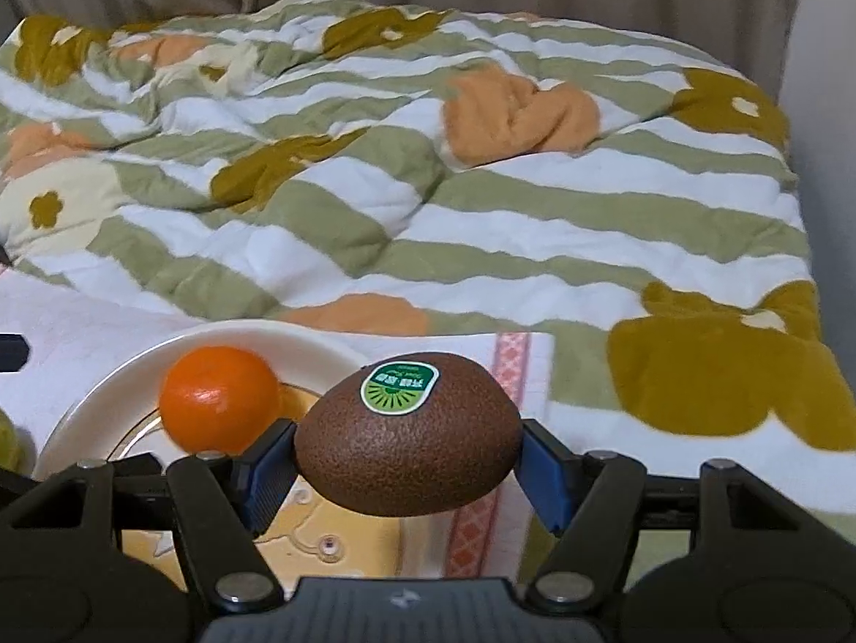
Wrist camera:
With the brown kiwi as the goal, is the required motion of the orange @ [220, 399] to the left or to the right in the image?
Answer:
Right.
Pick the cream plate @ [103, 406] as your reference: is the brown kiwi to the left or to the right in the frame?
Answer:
Right.
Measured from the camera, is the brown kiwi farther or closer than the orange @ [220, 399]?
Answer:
Closer.
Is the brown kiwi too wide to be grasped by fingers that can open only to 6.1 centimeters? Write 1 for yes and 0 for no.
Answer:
0
